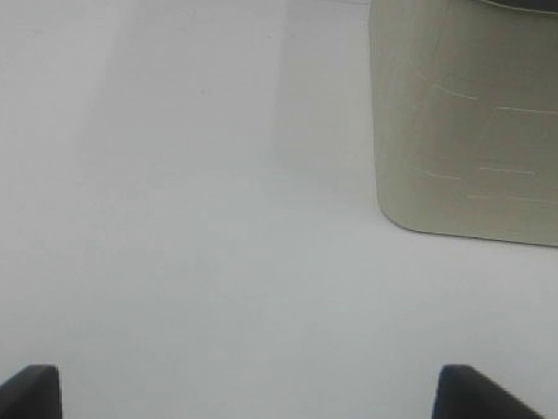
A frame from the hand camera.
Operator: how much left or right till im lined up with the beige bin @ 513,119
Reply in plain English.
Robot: Close to 16.4 centimetres to the right.
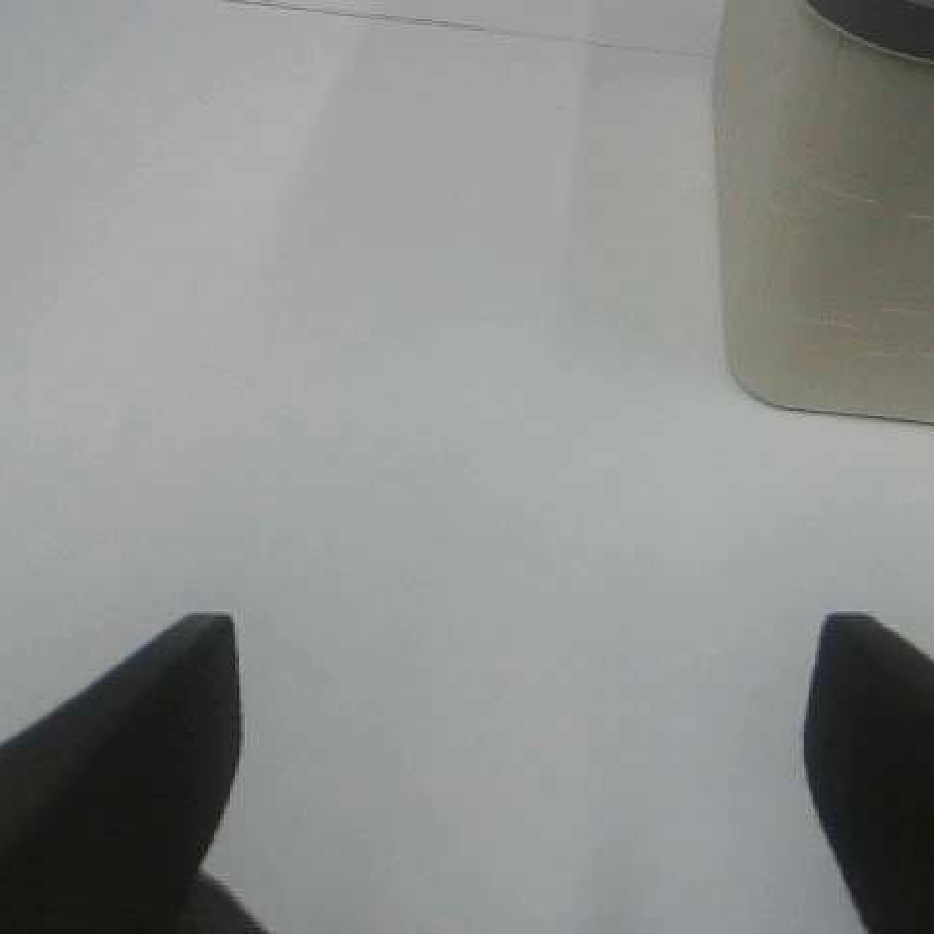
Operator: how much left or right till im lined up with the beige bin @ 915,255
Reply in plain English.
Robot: Close to 16.1 centimetres to the right.
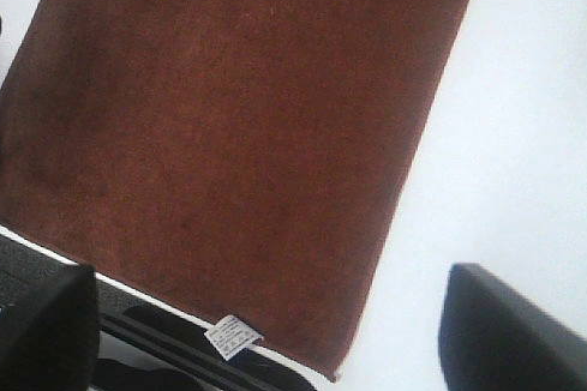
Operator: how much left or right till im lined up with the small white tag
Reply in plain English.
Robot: Close to 2.1 centimetres to the left.
